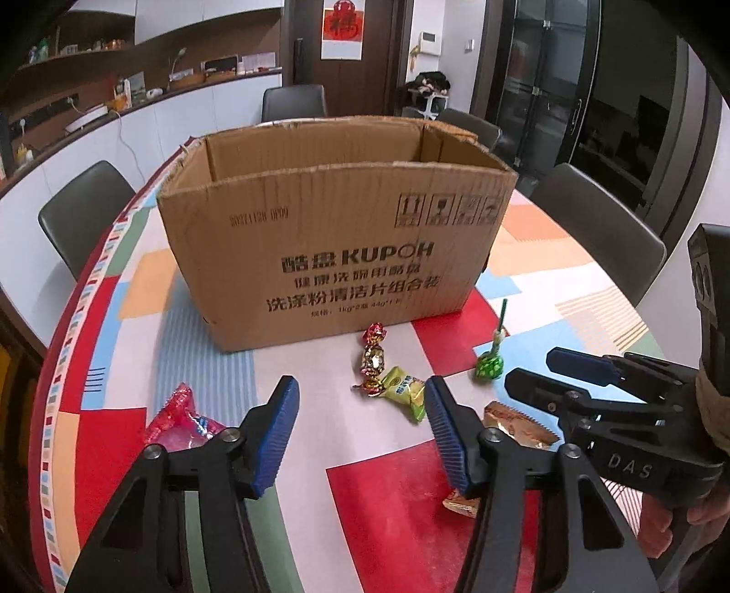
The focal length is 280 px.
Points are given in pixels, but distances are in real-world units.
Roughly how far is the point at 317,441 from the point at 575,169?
2.490ft

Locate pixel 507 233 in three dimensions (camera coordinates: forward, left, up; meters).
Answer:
(0.390, -0.229, 0.122)

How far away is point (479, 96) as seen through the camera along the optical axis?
134.9 cm

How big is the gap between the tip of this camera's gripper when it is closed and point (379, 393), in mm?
80

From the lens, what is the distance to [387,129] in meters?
0.242

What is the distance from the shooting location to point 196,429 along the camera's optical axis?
5.93 inches

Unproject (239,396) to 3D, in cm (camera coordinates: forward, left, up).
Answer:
(19.9, 9.7, -6.8)

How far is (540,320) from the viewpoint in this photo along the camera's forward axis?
272 millimetres

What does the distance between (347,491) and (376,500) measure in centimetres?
2.0

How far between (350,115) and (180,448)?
8.404ft

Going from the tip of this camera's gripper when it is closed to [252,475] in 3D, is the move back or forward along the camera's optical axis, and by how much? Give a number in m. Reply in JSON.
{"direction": "back", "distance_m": 0.067}

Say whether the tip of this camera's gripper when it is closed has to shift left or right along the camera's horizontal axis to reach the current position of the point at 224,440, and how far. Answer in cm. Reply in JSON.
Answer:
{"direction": "left", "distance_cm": 4.1}

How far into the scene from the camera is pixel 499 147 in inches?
58.91

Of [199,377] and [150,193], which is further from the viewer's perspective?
[150,193]

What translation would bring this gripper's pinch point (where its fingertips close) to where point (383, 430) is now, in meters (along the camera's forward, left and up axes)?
(0.061, -0.015, -0.053)

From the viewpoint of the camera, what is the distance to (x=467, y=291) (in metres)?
0.244

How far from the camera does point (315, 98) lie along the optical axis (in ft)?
4.211

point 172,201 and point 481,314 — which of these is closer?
point 172,201

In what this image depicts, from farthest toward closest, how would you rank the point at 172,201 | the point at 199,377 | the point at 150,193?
the point at 150,193, the point at 199,377, the point at 172,201

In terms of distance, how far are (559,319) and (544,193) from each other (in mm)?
457

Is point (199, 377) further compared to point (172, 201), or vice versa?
point (199, 377)

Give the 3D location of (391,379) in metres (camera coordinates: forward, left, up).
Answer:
(0.211, -0.022, -0.053)

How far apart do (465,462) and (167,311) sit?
0.301 meters

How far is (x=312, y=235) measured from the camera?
15.6 centimetres

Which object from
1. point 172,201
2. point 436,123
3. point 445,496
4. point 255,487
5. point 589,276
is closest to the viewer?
point 255,487

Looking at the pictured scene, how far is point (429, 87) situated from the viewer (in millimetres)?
1579

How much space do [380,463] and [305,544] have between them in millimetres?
80
